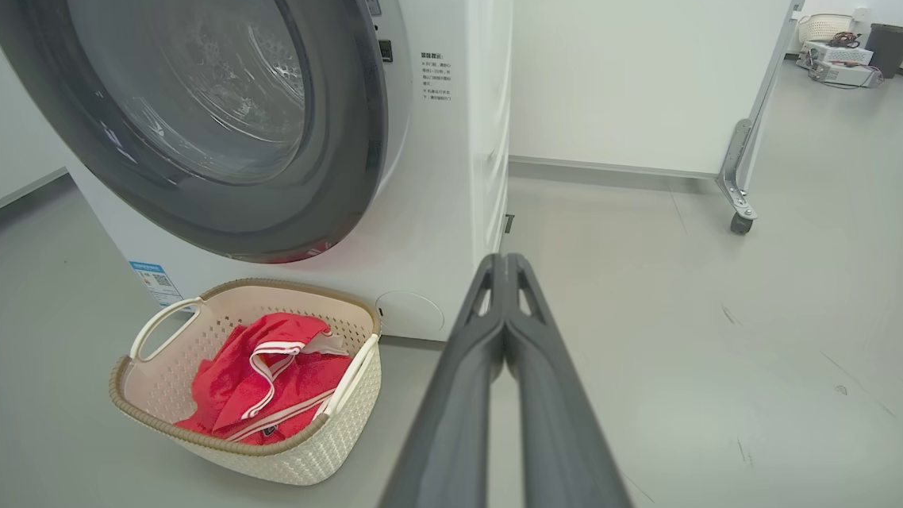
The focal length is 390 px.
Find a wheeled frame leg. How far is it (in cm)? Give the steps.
Location: (745, 217)
Edge pixels: (733, 131), (738, 233)
Span in pixels = √((738 − 733)² + (233 − 131)²) = 102 px
Real span ≈ 23.9 cm
Depth = focal length × real span ÷ span in pixels = 390 × 23.9 ÷ 102 = 91.4 cm
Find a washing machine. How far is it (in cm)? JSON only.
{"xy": [265, 82], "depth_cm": 42.2}
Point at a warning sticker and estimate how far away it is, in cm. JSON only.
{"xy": [152, 275], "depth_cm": 58.7}
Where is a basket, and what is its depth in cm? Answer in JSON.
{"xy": [149, 386], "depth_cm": 43.5}
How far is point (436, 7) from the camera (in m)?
0.320
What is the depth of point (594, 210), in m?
0.950
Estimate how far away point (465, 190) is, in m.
0.421
